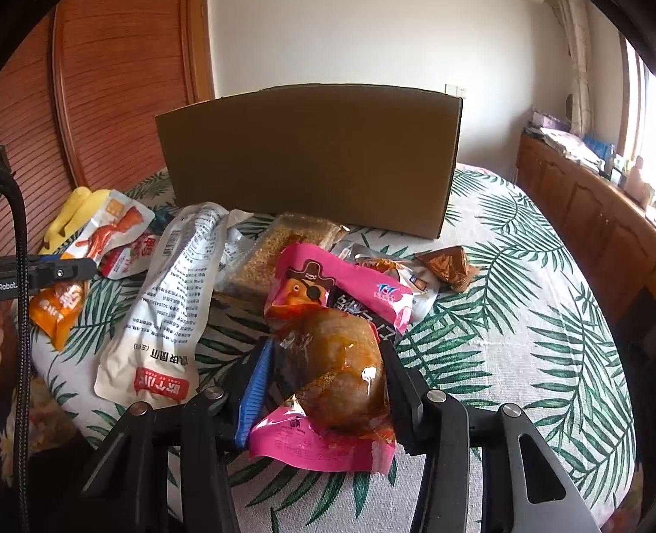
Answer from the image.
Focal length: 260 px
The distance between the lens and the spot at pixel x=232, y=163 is 225 mm.
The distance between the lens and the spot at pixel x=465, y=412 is 61 mm.
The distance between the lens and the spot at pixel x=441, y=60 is 1303 mm.
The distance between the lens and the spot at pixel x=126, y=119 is 657 mm.
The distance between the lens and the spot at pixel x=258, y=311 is 155 mm.
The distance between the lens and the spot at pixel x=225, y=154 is 219 mm.
